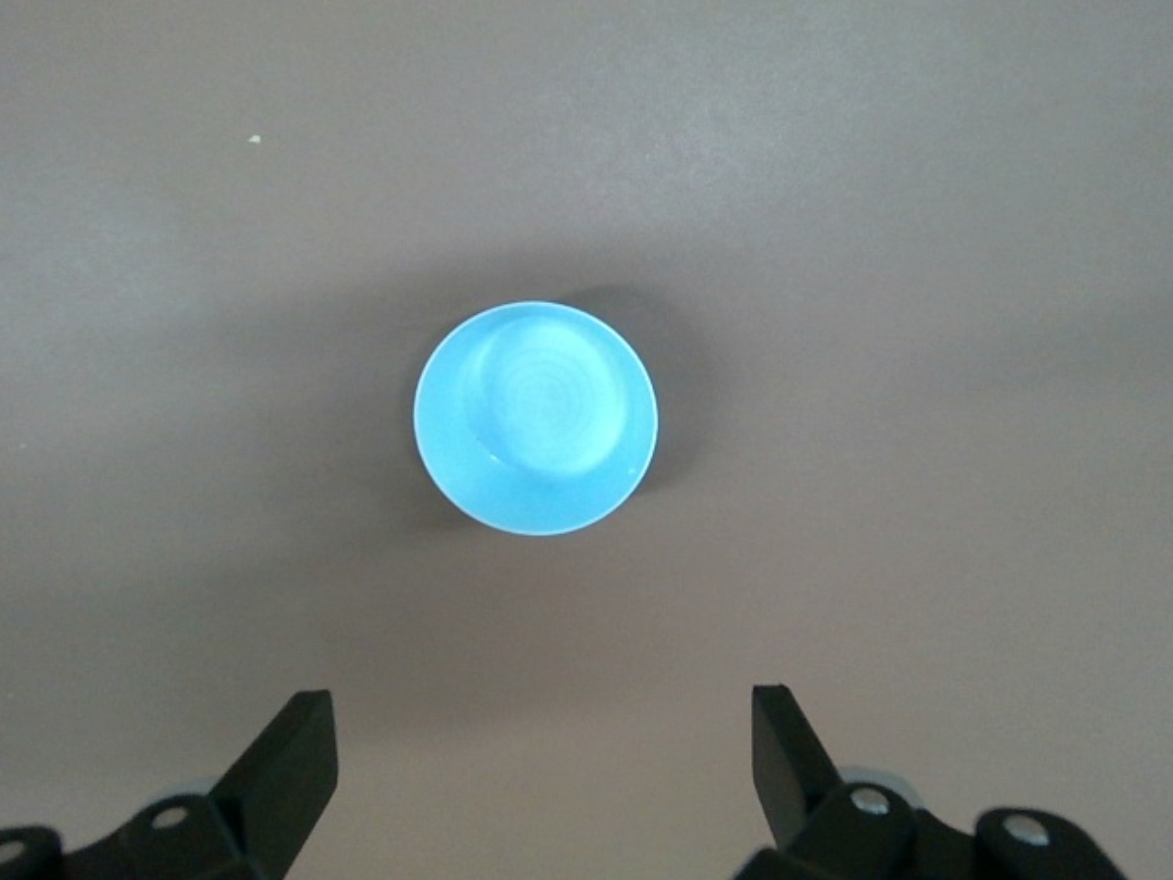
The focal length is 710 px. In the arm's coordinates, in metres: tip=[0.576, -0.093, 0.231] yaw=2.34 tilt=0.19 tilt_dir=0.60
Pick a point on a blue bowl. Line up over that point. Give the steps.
Blue bowl: pixel (536, 398)
Going straight down, the gripper lands at: (579, 422)
Gap right in the image ≈ -0.024 m
Gap up in the image ≈ 0.013 m
Image right, in the arm's axes = (cos(yaw), sin(yaw)) = (cos(2.34), sin(2.34)) = (-0.696, 0.718)
Image up, in the arm's axes = (-sin(yaw), cos(yaw)) = (-0.718, -0.696)
Move = gap right · image right + gap up · image up = -0.024 · (-0.696, 0.718) + 0.013 · (-0.718, -0.696) = (0.007, -0.026) m
Goal = tip + move = (0.576, -0.093) + (0.007, -0.026) = (0.583, -0.119) m
Distance to move = √(0.007² + (-0.026)²) = 0.027 m
Lined up before moving (within 0.02 m)? 0.027 ≥ 0.02, so no
